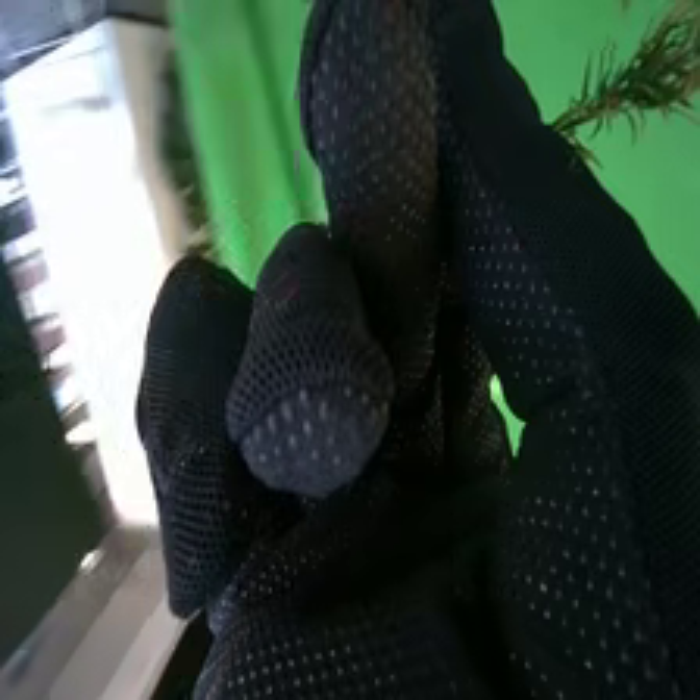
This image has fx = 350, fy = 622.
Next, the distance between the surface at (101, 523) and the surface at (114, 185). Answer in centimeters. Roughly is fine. 255 centimeters
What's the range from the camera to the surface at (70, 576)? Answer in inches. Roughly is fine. 25 inches
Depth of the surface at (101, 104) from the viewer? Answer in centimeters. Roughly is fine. 256 centimeters
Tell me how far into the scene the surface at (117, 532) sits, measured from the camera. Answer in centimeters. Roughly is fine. 353 centimeters
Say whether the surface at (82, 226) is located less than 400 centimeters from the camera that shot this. yes
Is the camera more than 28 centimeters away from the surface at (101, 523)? yes
